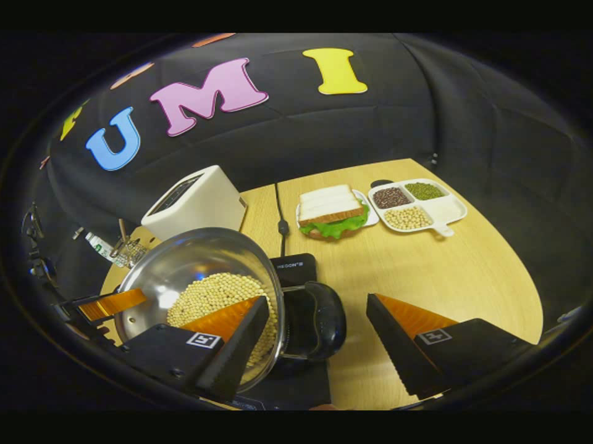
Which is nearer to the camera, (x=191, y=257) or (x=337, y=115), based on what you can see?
(x=191, y=257)

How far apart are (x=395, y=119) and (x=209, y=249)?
635 millimetres

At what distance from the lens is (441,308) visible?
0.410 ft

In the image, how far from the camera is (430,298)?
0.458 ft

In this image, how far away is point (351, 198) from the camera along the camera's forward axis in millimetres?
256

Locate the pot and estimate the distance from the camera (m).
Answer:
(196,259), 0.217 m

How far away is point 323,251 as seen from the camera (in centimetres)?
24.9

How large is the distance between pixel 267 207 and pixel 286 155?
25.8 centimetres

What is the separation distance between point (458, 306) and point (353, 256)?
0.508 ft

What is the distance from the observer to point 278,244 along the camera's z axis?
292 mm

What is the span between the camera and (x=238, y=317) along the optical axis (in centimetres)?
10.2

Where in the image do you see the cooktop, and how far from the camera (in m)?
(296, 270), 0.204 m

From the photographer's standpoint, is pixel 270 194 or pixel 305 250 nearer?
pixel 305 250

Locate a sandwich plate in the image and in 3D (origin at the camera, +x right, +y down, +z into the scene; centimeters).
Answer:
[332, 213], at (4.8, -1.4, 24.8)

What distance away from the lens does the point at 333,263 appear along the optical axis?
22.7 centimetres

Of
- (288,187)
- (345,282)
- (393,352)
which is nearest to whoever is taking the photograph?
(393,352)

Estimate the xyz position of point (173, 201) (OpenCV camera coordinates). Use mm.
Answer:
(-210, -44, 261)

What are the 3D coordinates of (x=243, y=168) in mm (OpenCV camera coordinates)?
(-179, -202, 576)

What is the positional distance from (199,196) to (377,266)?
0.29 m

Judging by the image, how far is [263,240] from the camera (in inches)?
12.34
